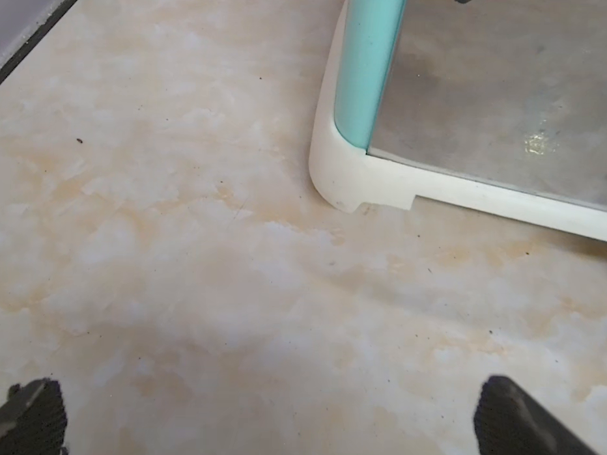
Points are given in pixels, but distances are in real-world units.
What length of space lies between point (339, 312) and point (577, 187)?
103mm

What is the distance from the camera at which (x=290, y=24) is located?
312mm

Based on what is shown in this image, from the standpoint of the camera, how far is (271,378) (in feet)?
0.57

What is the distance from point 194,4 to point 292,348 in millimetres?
261

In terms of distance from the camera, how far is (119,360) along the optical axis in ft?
0.56

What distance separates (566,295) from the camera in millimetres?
211

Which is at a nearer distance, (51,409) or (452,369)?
(51,409)

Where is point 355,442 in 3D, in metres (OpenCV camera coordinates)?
(0.017, 0.069, 0.168)

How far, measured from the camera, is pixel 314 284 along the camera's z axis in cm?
19.8

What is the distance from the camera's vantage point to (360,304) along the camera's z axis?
0.20 metres

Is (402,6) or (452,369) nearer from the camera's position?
(402,6)

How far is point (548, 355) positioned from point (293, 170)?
0.436 ft

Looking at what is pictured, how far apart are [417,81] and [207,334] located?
0.12 meters

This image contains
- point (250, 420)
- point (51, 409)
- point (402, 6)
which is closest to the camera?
point (51, 409)

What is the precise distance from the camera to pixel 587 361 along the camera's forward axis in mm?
196

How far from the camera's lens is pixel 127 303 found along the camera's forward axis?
183mm

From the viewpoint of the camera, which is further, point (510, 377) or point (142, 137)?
point (142, 137)

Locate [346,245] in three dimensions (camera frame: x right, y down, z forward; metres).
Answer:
(0.019, 0.006, 0.211)

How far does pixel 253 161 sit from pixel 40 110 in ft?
0.44

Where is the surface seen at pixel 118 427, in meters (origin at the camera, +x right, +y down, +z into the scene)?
(-0.066, 0.065, 0.159)

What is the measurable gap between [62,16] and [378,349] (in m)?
0.31

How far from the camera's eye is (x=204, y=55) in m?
0.28

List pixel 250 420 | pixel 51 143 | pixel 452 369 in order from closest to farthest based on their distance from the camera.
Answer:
pixel 250 420 → pixel 452 369 → pixel 51 143
